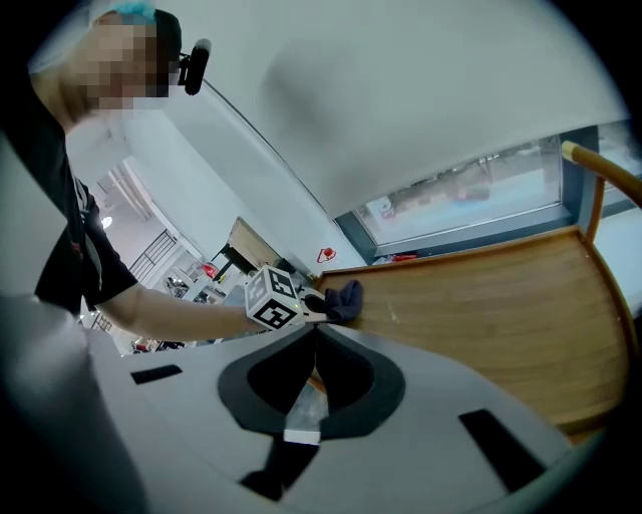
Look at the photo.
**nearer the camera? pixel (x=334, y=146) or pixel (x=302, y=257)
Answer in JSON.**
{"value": "pixel (x=334, y=146)"}

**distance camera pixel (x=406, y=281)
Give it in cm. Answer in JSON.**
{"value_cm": 29.2}

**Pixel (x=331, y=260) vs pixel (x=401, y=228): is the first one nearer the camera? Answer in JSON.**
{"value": true}

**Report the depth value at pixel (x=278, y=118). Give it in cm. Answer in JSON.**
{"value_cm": 38.8}

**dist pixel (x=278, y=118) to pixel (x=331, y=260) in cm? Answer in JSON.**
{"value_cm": 51.7}

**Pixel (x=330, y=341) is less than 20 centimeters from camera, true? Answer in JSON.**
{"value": true}

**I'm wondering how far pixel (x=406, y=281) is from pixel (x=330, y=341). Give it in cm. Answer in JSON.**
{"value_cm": 27.2}

